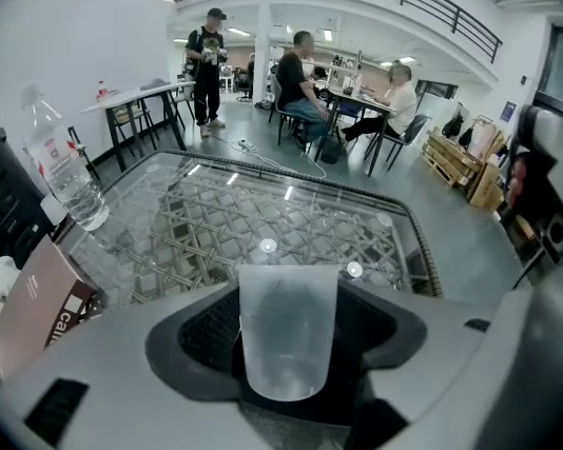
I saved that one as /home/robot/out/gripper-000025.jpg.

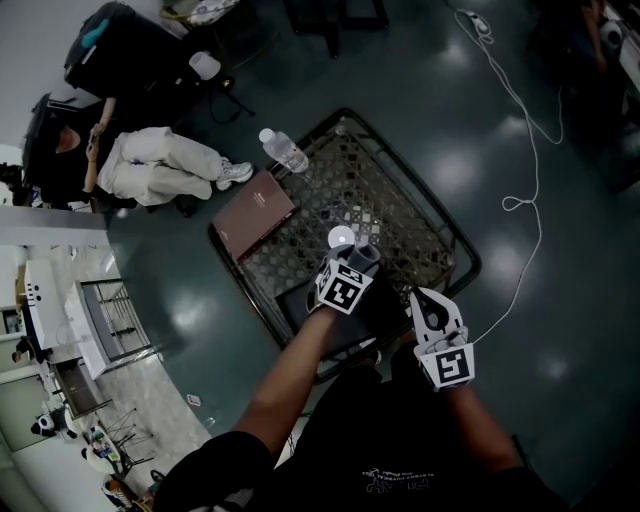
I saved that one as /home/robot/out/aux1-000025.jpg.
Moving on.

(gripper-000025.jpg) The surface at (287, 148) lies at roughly 1.81 metres from the camera.
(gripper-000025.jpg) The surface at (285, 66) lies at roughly 1.09 metres from the camera.
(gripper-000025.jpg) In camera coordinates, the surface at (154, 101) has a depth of 1.56 metres.
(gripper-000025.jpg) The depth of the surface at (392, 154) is 2.16 metres.
